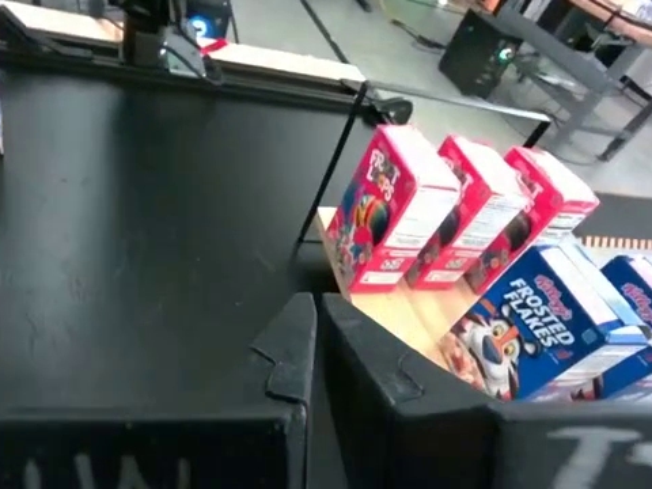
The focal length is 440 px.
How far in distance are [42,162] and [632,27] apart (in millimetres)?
3515

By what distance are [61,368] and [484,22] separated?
388.9 centimetres

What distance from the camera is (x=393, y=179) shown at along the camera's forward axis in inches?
12.98

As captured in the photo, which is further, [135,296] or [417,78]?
[417,78]

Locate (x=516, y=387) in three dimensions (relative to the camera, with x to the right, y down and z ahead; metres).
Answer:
(0.126, 0.095, 0.306)

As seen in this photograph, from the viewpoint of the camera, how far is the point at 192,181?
47.7 cm

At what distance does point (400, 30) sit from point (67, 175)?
432.6cm

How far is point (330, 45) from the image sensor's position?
3.14m

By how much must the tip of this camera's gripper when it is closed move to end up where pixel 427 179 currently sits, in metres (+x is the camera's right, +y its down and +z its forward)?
(0.068, -0.062, 0.200)

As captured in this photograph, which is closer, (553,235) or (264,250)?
(553,235)

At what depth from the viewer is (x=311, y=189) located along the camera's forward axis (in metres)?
0.54

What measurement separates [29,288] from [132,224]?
108 millimetres

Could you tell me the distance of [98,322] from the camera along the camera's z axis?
32.7cm

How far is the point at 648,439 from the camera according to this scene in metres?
0.04

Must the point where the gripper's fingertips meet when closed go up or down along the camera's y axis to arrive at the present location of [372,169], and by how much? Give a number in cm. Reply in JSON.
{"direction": "up", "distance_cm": 7.7}

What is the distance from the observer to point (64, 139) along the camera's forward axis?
0.45 meters

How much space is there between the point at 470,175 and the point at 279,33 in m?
3.15

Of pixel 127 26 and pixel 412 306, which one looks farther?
pixel 127 26

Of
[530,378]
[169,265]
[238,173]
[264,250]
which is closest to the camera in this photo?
[530,378]

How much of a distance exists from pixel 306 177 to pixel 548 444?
533mm

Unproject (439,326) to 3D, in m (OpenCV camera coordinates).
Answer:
(0.096, 0.070, 0.391)

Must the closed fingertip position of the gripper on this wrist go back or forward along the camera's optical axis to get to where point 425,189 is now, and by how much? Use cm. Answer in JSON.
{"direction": "forward", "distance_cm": 20.0}

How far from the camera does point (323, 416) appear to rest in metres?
0.34

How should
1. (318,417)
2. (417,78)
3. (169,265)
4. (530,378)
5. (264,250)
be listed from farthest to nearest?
(417,78), (264,250), (169,265), (318,417), (530,378)

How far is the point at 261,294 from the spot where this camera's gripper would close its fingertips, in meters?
0.30

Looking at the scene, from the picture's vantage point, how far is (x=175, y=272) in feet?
1.27

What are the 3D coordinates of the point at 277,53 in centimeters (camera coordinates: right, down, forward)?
(-8.5, -33.1, 76.0)
